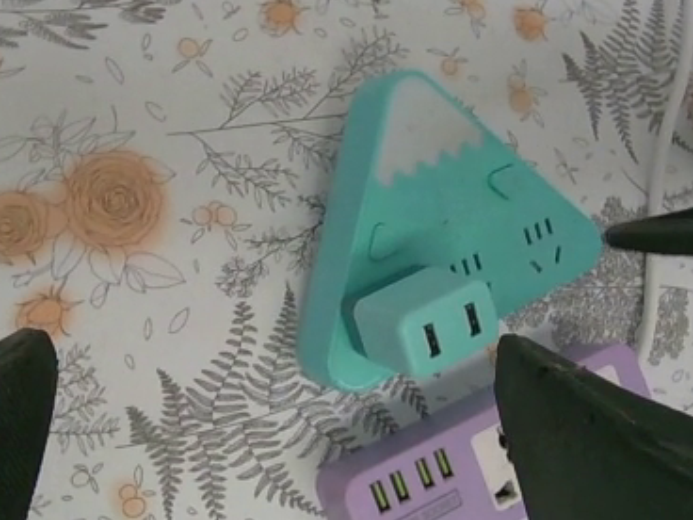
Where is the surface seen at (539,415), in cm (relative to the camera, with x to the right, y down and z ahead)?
(3.2, 2.6, 12.7)

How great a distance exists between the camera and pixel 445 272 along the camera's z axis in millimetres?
284

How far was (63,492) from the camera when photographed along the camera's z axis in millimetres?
279

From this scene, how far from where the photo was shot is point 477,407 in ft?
1.079

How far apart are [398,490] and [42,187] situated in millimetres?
192

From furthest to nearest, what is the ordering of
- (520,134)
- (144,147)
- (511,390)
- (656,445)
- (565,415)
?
(520,134)
(144,147)
(511,390)
(565,415)
(656,445)

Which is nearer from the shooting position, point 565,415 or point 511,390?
point 565,415

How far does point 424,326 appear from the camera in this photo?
262 millimetres

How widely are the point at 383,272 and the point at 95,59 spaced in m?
0.153

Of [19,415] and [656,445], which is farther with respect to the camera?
[19,415]

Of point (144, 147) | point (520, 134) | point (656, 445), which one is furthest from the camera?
point (520, 134)

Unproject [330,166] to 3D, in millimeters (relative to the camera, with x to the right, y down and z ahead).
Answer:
(-8, -43, 344)

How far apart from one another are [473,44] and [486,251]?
0.121m

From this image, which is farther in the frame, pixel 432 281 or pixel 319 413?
pixel 319 413

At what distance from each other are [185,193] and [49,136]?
0.061 m

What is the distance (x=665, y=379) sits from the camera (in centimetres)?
40.3

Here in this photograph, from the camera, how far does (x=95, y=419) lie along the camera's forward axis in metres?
0.287

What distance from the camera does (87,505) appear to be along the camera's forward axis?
282 millimetres

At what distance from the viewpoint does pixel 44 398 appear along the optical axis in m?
0.138

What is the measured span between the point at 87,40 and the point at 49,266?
0.326 ft

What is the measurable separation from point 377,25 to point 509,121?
3.31 inches

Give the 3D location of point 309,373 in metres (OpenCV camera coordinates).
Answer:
(-0.016, 0.049, 0.316)

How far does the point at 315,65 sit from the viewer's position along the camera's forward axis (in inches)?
13.70
